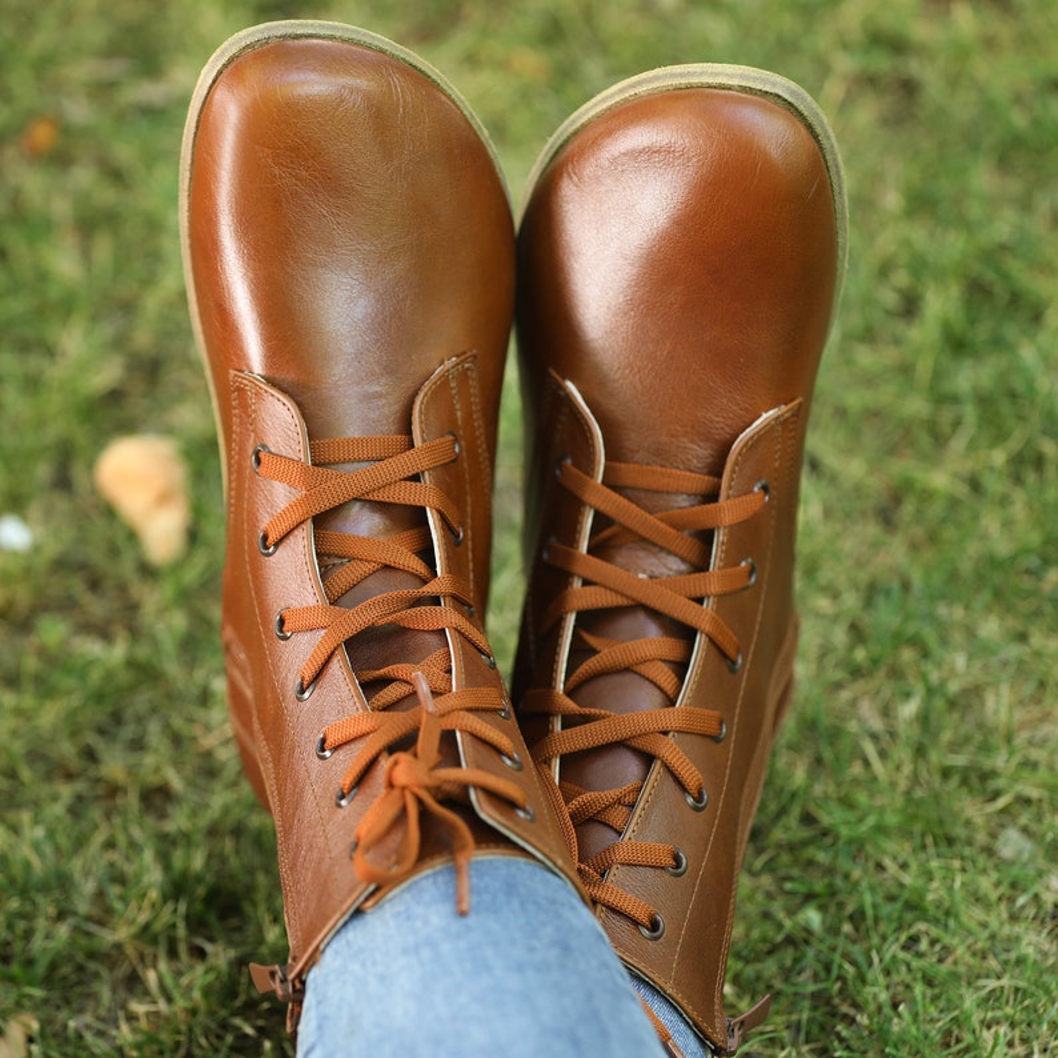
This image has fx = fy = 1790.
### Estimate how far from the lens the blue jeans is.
42.0 cm

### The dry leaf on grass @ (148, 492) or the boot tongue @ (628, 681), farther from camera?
The dry leaf on grass

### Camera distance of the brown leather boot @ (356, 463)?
53.3 cm

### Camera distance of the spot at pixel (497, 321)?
56.0 cm

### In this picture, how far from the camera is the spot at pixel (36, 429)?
66.1 cm

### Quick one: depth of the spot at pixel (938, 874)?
55.8 cm

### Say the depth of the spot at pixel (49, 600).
63.4 cm

